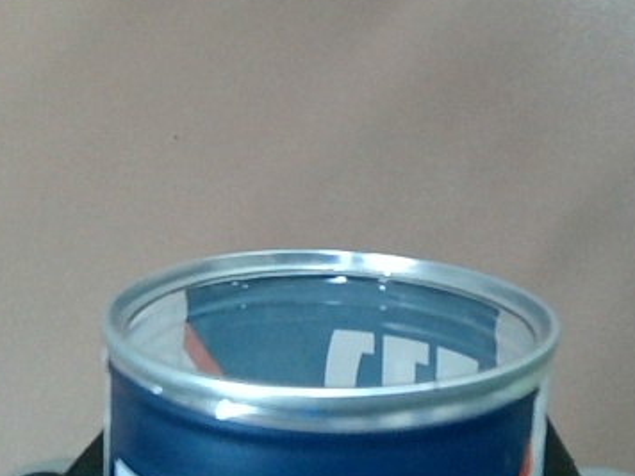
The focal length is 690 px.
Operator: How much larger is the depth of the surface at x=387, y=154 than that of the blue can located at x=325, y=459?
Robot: About 0.250 metres further away.
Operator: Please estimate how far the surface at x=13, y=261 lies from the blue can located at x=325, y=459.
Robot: Best guess: 0.322 metres.
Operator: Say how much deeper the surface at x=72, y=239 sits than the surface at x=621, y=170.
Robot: Around 0.049 metres, I think.
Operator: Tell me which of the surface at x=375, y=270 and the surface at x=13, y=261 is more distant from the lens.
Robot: The surface at x=13, y=261 lies farther out.
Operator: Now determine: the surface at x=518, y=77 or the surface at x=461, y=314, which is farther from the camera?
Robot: The surface at x=518, y=77 is further.
